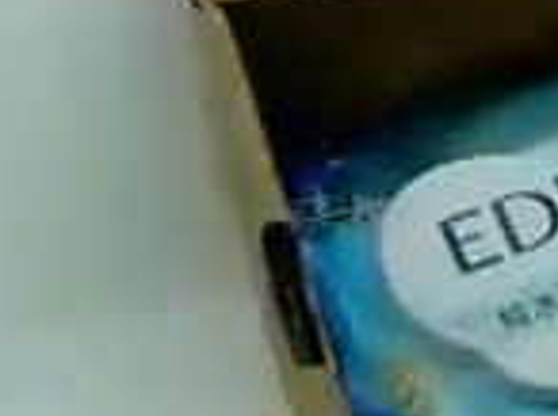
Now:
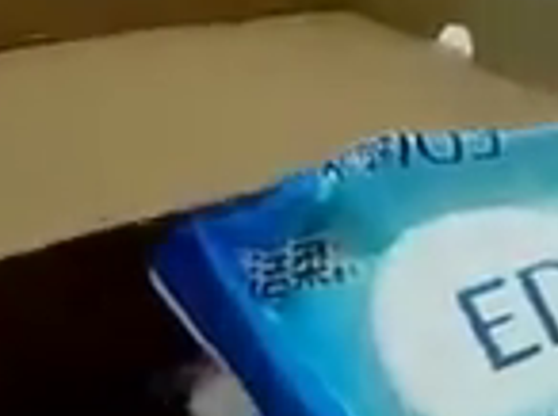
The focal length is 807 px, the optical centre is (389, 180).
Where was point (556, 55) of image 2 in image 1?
out of view
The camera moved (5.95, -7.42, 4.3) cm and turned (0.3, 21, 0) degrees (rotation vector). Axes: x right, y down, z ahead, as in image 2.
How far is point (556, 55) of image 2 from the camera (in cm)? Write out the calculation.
Same point in image 1: out of view, so can't triangulate
Estimated depth ≈ 27.5 cm
